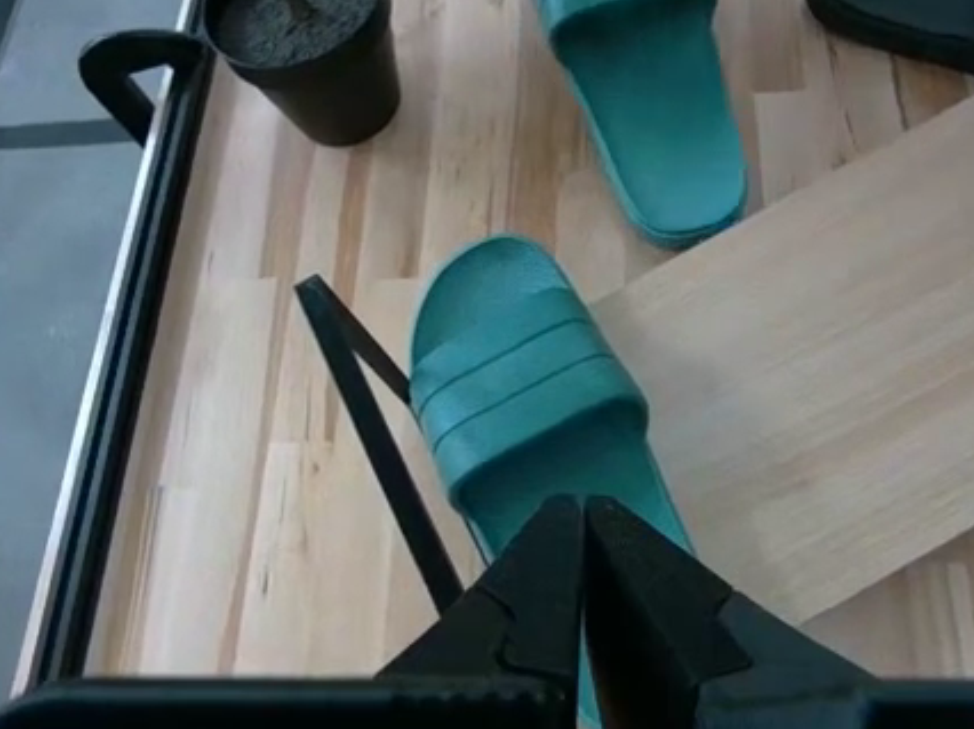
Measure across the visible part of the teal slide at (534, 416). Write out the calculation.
True span ≈ 9.5 cm
Opposite edges: (435, 457), (630, 378)
Span in pixels = √((630 − 435)² + (457 − 378)²) = 210 px
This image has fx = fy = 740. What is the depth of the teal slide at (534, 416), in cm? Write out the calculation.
Depth = focal length × true span ÷ span in pixels = 740 × 9.5 ÷ 210 = 33.5 cm
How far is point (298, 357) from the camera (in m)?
0.483
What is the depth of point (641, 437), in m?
0.339
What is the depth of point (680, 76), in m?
0.466
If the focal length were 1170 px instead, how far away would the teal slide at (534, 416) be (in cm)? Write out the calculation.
Depth = focal length × true span ÷ span in pixels = 1170 × 9.5 ÷ 210 = 52.9 cm
